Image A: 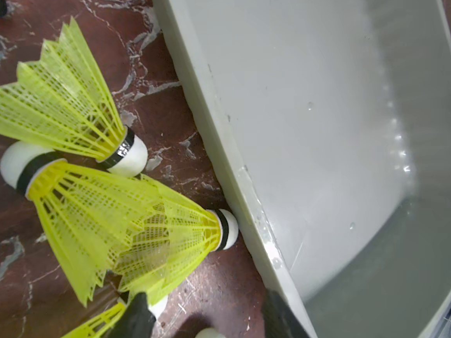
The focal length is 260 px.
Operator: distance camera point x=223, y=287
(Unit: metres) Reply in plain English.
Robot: The z-distance from the camera to point x=223, y=287 is 0.201 m.
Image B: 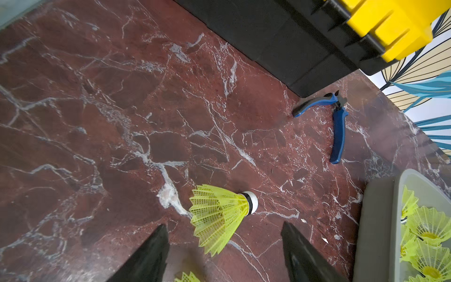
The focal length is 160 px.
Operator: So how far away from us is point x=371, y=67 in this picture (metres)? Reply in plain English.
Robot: In this image, the depth of point x=371, y=67 is roughly 0.195 m.
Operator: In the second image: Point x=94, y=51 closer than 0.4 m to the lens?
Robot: Yes
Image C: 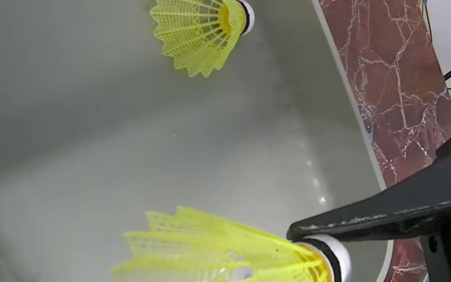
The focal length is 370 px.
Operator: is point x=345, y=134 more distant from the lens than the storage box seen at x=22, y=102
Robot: Yes
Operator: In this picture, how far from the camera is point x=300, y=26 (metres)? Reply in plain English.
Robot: Measured from the camera, point x=300, y=26 is 0.306 m away.
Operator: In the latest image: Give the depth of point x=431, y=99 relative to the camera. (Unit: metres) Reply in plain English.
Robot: Seen from the camera, point x=431, y=99 lies at a depth of 0.509 m.
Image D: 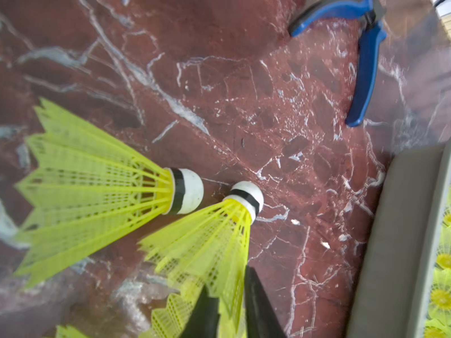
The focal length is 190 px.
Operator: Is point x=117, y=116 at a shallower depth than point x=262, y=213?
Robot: Yes
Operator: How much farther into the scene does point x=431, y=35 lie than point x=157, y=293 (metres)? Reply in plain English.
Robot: Seen from the camera, point x=431, y=35 lies further off than point x=157, y=293 by about 0.173 m.
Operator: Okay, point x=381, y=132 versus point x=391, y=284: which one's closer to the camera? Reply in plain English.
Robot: Comparing point x=381, y=132 with point x=391, y=284, the nearer to the camera is point x=391, y=284.
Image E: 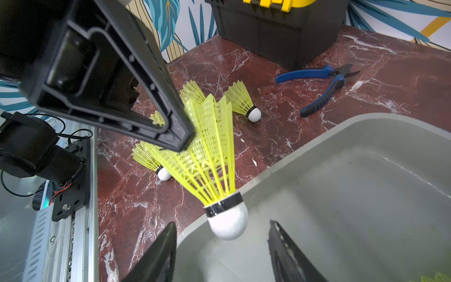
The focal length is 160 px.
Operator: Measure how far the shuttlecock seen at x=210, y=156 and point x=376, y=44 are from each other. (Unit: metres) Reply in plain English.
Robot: Going straight from the shuttlecock seen at x=210, y=156 to point x=376, y=44 covers 0.476 m.
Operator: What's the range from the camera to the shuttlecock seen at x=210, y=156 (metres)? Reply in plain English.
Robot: From where the picture was taken, the shuttlecock seen at x=210, y=156 is about 0.098 m away.
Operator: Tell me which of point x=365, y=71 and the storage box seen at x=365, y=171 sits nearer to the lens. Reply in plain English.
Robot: Comparing point x=365, y=71 and the storage box seen at x=365, y=171, the smaller distance from the camera belongs to the storage box seen at x=365, y=171.
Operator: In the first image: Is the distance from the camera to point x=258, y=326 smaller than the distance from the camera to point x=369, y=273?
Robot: Yes
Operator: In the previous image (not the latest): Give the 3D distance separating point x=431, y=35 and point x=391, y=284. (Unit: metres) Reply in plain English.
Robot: The straight-line distance between point x=431, y=35 and point x=391, y=284 is 0.375 m.
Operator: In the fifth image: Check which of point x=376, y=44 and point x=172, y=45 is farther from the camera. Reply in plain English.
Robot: Ranking point x=376, y=44 and point x=172, y=45 by depth, the farther comes out as point x=172, y=45.
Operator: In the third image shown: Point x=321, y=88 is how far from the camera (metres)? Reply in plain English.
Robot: The picture puts point x=321, y=88 at a depth of 0.310 m.
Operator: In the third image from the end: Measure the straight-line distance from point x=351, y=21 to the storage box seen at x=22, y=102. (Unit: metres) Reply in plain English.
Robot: Measured point to point, point x=351, y=21 and the storage box seen at x=22, y=102 are 0.343 m apart.
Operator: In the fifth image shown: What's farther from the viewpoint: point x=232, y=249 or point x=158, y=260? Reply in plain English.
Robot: Comparing point x=232, y=249 with point x=158, y=260, the object at greater depth is point x=232, y=249.
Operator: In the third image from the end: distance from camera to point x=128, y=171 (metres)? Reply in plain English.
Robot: In camera coordinates, point x=128, y=171 has a depth of 0.250 m.
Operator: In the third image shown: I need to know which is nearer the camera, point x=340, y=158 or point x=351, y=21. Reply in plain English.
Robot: Between point x=340, y=158 and point x=351, y=21, the one that comes first in depth is point x=340, y=158.
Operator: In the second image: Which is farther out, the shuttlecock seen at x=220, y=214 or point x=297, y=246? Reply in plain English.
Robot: Of the shuttlecock seen at x=220, y=214 and point x=297, y=246, the one with the larger depth is the shuttlecock seen at x=220, y=214.
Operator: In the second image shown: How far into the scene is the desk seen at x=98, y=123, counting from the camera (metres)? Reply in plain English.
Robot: Relative to the camera, the desk seen at x=98, y=123 sits at a depth of 0.171 m.
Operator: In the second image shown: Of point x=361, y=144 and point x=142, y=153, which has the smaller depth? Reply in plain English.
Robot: Of point x=361, y=144 and point x=142, y=153, the shallower in depth is point x=142, y=153.
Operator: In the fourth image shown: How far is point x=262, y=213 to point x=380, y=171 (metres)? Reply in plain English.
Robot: Point x=380, y=171 lies at a distance from point x=262, y=213 of about 0.184 m.
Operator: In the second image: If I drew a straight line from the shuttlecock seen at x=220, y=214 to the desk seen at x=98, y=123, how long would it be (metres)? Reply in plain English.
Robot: Measured in 3D, the distance from the shuttlecock seen at x=220, y=214 to the desk seen at x=98, y=123 is 0.163 m.
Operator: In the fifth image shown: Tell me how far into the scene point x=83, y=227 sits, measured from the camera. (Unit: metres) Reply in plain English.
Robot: Along the camera's viewing axis, point x=83, y=227 is 0.295 m out.
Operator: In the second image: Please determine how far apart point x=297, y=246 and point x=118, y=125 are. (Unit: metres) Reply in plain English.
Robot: The actual distance between point x=297, y=246 and point x=118, y=125 is close to 0.196 m.
